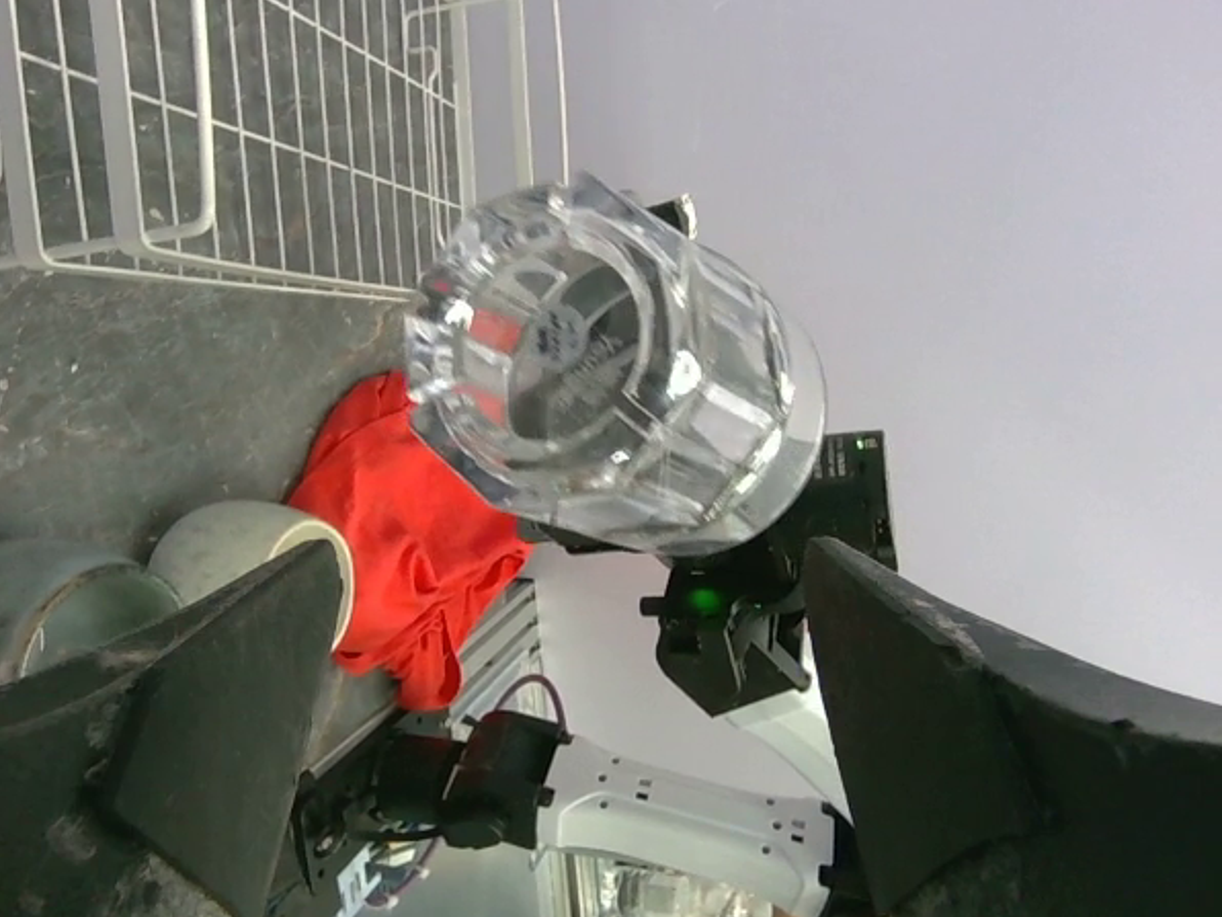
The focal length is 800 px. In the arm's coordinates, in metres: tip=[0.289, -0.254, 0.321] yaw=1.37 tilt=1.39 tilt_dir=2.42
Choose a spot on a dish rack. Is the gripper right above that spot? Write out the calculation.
Dish rack: at (148, 99)
Spot straight below the gripper: left of the picture
Error right in the picture: about 0.151 m
Error up in the picture: about 0.244 m
Picture right, in the arm's axes = (cos(yaw), sin(yaw)) = (cos(1.37), sin(1.37)) = (0.199, 0.980)
Picture up, in the arm's axes = (-sin(yaw), cos(yaw)) = (-0.980, 0.199)
Move = error right * picture right + error up * picture up = 0.151 * (0.199, 0.980) + 0.244 * (-0.980, 0.199) = (-0.209, 0.197) m
New position = tip + move = (0.289, -0.254) + (-0.209, 0.197) = (0.080, -0.057) m
Distance to move = sqrt((-0.209)^2 + 0.197^2) = 0.287 m
Lined up (within 0.02 m)? 0.287 >= 0.02, so no
